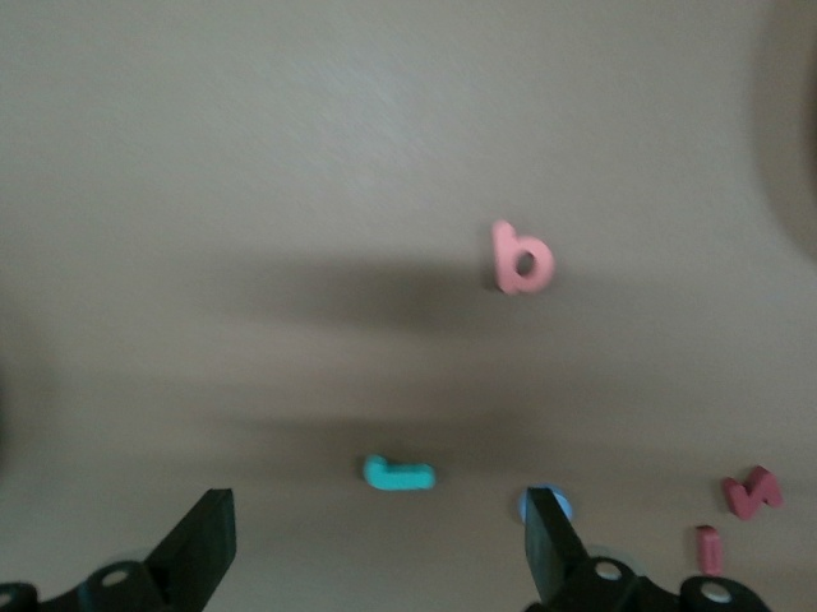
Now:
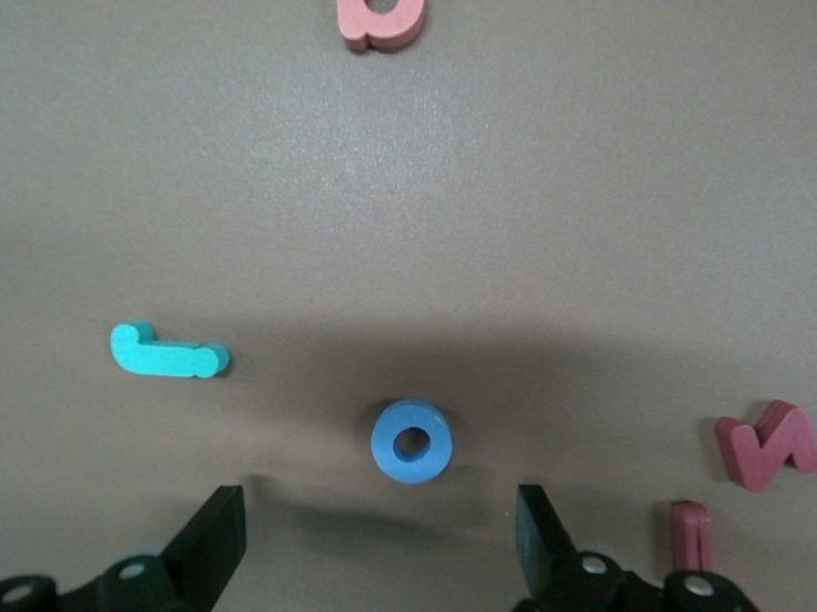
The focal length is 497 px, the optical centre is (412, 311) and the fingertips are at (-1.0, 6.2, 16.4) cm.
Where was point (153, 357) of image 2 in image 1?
[393, 480]
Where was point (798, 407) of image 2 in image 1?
[770, 472]
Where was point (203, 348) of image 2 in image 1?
[422, 472]
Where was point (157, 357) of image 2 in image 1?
[395, 480]
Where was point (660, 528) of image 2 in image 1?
[689, 542]
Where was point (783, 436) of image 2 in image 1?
[760, 488]
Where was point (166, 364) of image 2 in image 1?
[401, 483]
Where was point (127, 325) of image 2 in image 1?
[373, 462]
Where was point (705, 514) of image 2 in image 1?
[716, 534]
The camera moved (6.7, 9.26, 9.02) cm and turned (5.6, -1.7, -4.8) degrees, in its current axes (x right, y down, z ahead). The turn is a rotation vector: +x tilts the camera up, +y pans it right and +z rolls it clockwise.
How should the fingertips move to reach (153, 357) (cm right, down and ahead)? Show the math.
In image 1: (393, 480)
Lens distortion: small
Corrected for the turn = (393, 480) rotated by (-5.6, 1.7, 4.8) degrees = (391, 534)
Shift in x = 391 - 153 = 238 px
Pixels from centre = 391 - 412 = -21 px
Depth = (focal length * move right - pixels from centre * move ahead) / shift = (497 * 6.7 - (-21) * 9.02) / 238 = (3329.9 - (-189.42)) / 238 = 3519.32 / 238 = 14.8 cm
Right of the camera = (x - centre x) * depth / focal length = (153 - 412) * 14.8 / 497 = -7.7 cm
Down from the camera = (y - centre y) * depth / focal length = (357 - 311) * 14.8 / 497 = 1.4 cm
Offset = (right, down, depth) - fingertips = (-7.7, 1.4, 14.8) - (-1.0, 6.2, 16.4) = (-6.7, -4.8, -1.6) cm
Between the fingers? no
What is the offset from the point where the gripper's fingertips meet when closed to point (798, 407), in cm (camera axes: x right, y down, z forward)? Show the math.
In image 1: (770, 472)
Lens distortion: small
Corrected for the turn = (770, 472) rotated by (-5.6, 1.7, 4.8) degrees = (791, 564)
Shift in y = 564 - 407 = 157 px
Pixels from centre = 564 - 311 = 253 px
Depth = (focal length * move down - pixels from centre * move ahead) / shift = (497 * 9.26 - 253 * 9.02) / 157 = (4602.22 - 2282.06) / 157 = 2320.16 / 157 = 14.8 cm
Right of the camera ~ 11.7 cm
Down from the camera ~ 2.9 cm
Offset = (right, down, depth) - fingertips = (11.7, 2.9, 14.8) - (-1.0, 6.2, 16.4) = (12.7, -3.3, -1.6) cm
Between the fingers? no
